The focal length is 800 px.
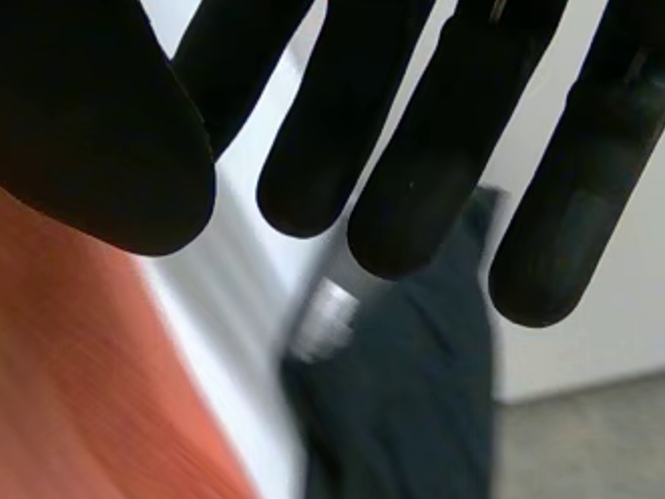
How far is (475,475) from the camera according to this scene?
1.487 ft

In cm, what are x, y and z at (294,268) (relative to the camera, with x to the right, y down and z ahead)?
(-2.2, 1.1, 45.2)

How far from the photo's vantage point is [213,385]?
31.9cm

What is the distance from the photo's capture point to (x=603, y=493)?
2.367 ft

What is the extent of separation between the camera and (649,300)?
74.4 centimetres

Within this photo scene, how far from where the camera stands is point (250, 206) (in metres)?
0.421

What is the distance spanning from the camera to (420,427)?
0.428m

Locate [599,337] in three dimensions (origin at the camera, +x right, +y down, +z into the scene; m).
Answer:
(0.257, 0.085, 0.773)

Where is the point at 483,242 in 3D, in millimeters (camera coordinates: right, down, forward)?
(101, -4, 542)

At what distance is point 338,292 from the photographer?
46.0 cm

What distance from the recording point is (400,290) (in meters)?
0.471

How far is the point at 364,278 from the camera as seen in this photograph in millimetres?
481
